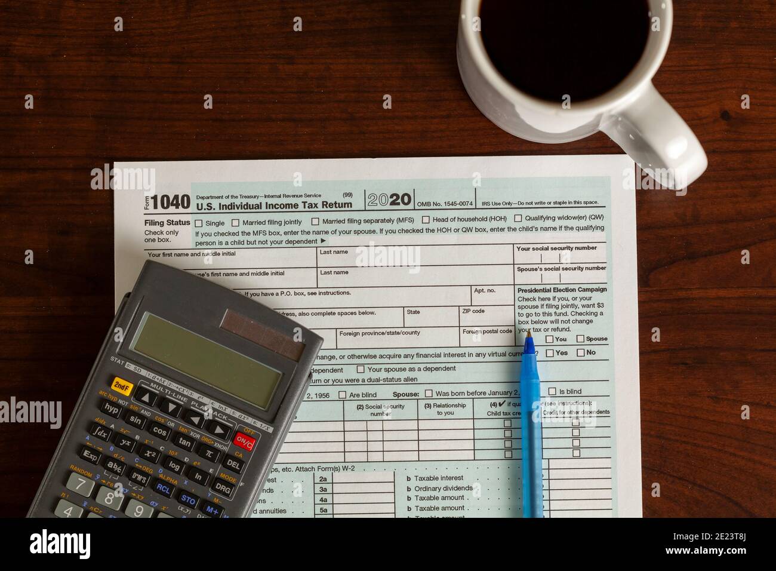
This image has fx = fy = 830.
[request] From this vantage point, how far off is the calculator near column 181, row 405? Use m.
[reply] The calculator near column 181, row 405 sits about 0.330 metres away.
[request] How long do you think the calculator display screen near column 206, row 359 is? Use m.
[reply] Approximately 0.060 metres.
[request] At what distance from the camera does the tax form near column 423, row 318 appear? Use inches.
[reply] It's roughly 13.9 inches from the lens.
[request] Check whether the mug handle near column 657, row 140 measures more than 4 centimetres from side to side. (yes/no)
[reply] no
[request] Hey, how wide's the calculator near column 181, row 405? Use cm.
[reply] Roughly 8.5 centimetres.
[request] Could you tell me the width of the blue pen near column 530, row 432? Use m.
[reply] Maybe 0.008 metres.
